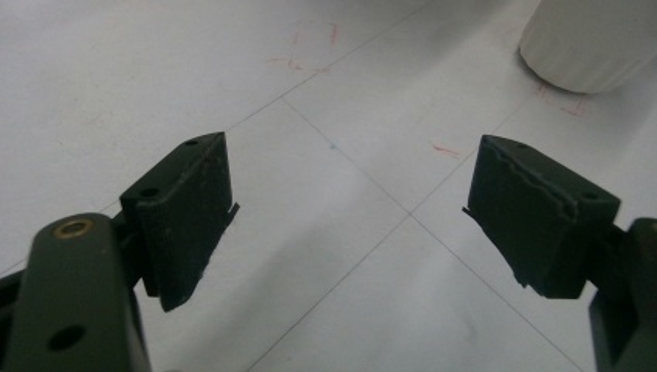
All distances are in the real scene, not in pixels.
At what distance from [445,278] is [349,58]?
134mm

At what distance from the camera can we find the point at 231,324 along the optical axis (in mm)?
127

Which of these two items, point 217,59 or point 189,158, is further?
point 217,59

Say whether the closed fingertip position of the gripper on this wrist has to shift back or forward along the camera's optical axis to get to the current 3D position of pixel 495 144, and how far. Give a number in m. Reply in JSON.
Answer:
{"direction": "back", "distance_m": 0.028}

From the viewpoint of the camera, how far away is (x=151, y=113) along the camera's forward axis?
6.76 inches

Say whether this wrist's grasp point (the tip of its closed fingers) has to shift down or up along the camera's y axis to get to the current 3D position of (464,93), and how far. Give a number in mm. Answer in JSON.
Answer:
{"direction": "up", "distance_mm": 48}

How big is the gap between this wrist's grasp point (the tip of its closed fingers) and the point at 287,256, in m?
0.052

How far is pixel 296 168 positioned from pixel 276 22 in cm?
10.8

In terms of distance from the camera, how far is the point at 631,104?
192 millimetres

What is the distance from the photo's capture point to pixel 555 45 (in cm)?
17.6

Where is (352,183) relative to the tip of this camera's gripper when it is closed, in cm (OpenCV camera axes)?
(0.7, 0.3, 5.2)

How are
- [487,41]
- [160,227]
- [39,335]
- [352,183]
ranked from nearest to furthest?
[39,335]
[160,227]
[352,183]
[487,41]

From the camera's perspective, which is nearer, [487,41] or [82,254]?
[82,254]

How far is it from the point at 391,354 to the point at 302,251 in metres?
0.052

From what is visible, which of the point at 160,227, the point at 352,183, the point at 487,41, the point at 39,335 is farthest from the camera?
the point at 487,41

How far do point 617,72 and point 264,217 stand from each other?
0.193 meters

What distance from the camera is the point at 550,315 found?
0.441 feet

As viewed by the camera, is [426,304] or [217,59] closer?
[426,304]

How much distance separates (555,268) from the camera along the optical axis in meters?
0.064

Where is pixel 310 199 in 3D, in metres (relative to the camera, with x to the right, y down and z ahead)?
(-0.008, 0.006, 0.154)

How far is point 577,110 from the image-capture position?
18.9 cm

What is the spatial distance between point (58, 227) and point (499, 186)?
9.7 centimetres

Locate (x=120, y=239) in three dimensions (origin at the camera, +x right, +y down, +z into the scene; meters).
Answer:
(-0.046, 0.012, 0.073)

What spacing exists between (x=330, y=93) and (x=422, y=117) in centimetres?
5.1

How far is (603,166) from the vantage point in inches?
6.73

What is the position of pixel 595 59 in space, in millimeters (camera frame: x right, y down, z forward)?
(135, -64, 168)

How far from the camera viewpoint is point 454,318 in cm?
13.2
